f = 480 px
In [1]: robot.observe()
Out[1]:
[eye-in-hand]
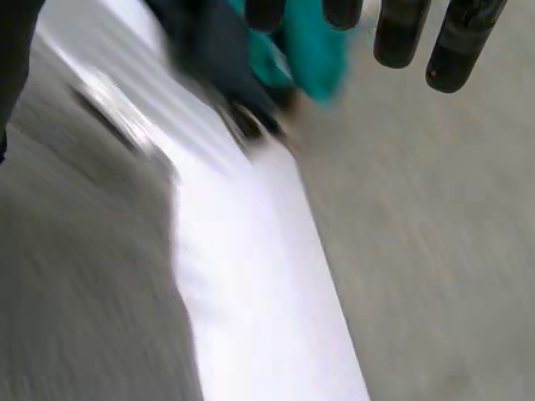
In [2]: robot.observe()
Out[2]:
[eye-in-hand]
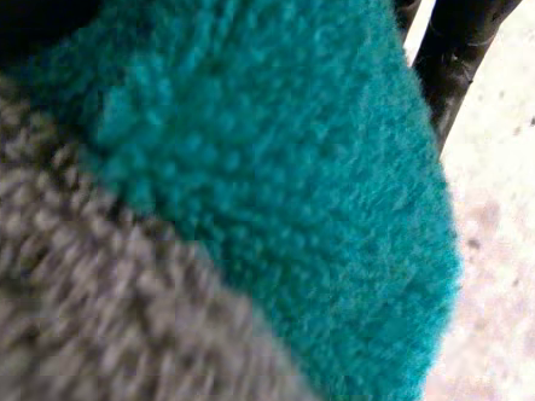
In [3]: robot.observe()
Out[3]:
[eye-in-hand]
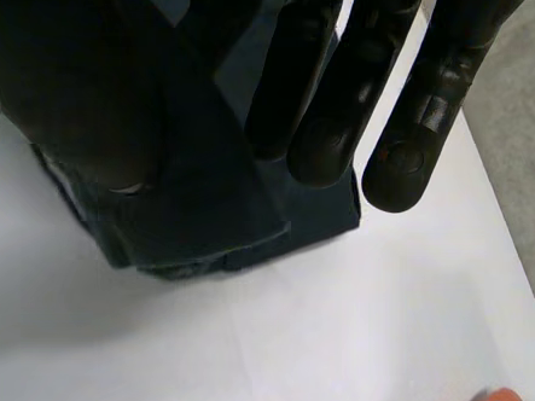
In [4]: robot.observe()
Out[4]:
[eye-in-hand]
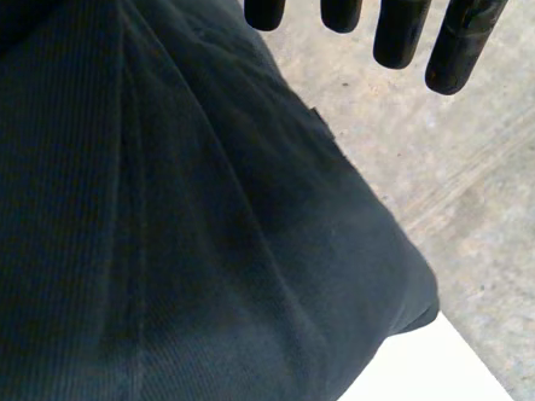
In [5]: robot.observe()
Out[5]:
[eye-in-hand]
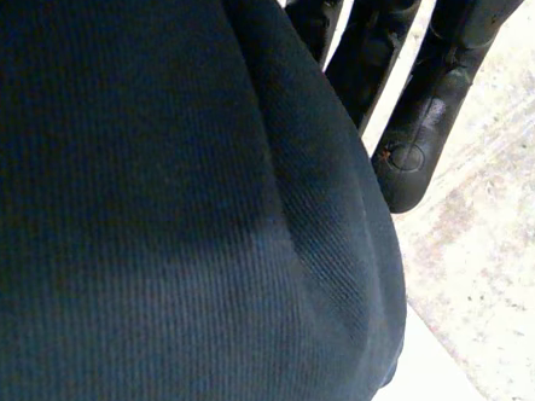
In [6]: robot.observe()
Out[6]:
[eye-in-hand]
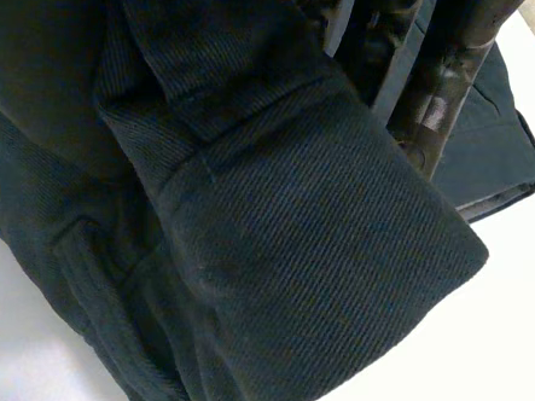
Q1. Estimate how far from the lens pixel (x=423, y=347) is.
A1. ~23.5 cm

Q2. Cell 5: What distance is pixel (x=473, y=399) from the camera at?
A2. ~47.1 cm

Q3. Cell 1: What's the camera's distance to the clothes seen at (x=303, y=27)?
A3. ~59.1 cm

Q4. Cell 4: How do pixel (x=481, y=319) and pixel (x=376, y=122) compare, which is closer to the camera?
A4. Pixel (x=481, y=319)

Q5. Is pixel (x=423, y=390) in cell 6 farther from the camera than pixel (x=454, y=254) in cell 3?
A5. No

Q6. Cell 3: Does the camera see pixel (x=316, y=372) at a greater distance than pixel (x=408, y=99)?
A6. Yes

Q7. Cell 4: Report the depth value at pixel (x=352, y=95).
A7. ~67.0 cm

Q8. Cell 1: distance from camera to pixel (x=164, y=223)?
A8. ~31.9 cm

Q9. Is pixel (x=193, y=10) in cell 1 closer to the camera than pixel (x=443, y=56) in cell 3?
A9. No

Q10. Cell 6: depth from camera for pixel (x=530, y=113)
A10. ~48.0 cm

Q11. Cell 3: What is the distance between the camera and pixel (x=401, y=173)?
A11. ~11.4 cm

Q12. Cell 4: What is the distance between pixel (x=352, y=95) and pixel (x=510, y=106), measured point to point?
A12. ~19.7 cm

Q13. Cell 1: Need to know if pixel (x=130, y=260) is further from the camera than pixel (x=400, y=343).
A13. No

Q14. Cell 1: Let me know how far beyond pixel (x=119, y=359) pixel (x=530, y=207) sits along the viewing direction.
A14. ~37.7 cm

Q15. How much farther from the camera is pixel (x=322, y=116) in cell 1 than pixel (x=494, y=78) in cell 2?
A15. 30.5 cm

